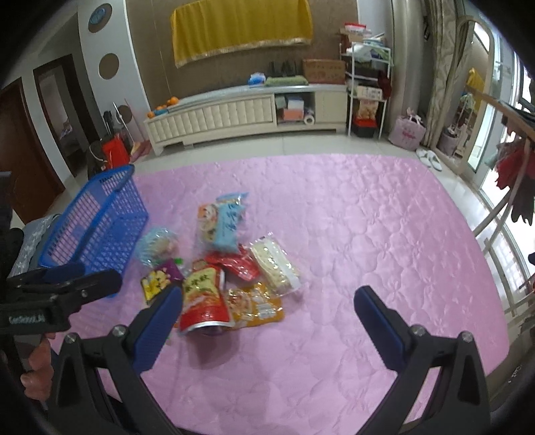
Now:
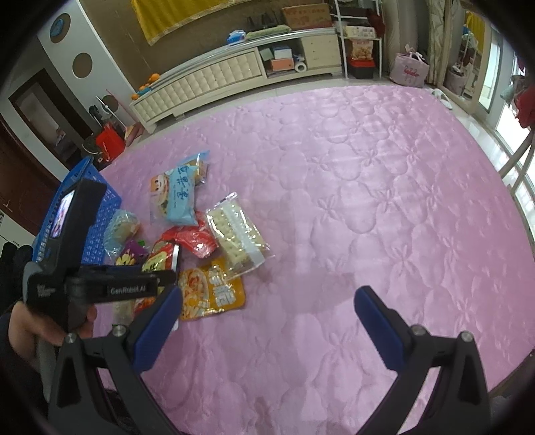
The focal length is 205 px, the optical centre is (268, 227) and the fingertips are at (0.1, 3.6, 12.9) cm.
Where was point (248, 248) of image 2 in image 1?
[288, 276]
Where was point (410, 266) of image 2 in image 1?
[399, 295]
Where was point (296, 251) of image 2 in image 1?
[322, 281]
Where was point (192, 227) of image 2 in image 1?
[235, 255]
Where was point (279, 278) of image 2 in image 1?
[309, 300]
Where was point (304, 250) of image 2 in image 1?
[327, 280]
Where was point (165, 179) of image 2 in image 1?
[214, 210]
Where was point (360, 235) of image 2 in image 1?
[366, 273]
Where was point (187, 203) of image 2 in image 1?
[234, 234]
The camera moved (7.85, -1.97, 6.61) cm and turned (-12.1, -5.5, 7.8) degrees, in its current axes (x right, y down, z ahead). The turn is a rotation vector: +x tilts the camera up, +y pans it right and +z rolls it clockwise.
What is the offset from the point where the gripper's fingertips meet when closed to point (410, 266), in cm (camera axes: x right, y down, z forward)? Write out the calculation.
Match in image 1: (399, 295)
Lens distortion: too large to triangulate
Depth by eye: about 16.5 cm
Right of the camera: about 14.0 cm
Down from the camera: about 3.9 cm
Offset = (right, down, depth) - fingertips = (14.0, 3.9, 16.5) - (0.1, 3.6, 12.9) = (13.9, 0.3, 3.6) cm
Is that point where the fingertips would close? no
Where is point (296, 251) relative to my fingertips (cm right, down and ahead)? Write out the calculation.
Match in image 1: (322, 281)
Lens distortion: small
With the camera's turn undone = (322, 281) rotated by (12.1, 5.5, -7.8) degrees = (346, 228)
Shift in x = 346 - 296 = 50 px
Pixels from centre = 346 - 268 = 78 px
Depth = (focal length * move right - pixels from centre * move ahead) / shift = (205 * 7.85 - 78 * 6.61) / 50 = (1609.25 - 515.58) / 50 = 1093.67 / 50 = 21.9 cm
Right of the camera = (x - centre x) * depth / focal length = (296 - 268) * 21.9 / 205 = 3.0 cm
Down from the camera = (y - centre y) * depth / focal length = (251 - 227) * 21.9 / 205 = 2.6 cm
Offset = (right, down, depth) - fingertips = (3.0, 2.6, 21.9) - (0.1, 3.6, 12.9) = (2.9, -1.0, 9.0) cm
Is that point where the fingertips would close? no
